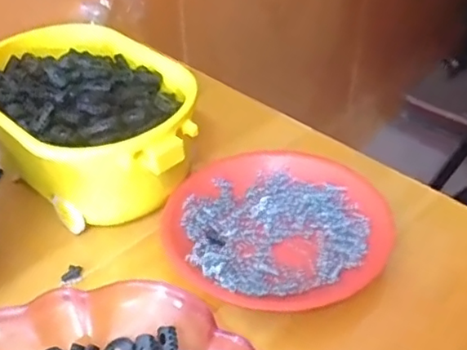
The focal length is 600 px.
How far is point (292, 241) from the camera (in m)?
0.522
